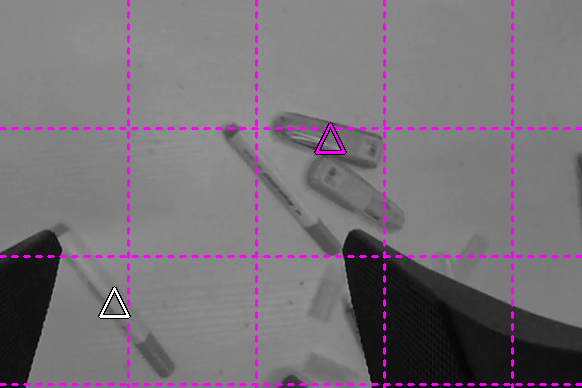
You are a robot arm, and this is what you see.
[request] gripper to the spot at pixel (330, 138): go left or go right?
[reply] Right
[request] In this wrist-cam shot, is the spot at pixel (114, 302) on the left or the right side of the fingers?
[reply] Left
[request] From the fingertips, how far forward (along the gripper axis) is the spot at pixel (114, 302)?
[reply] 6.7 cm
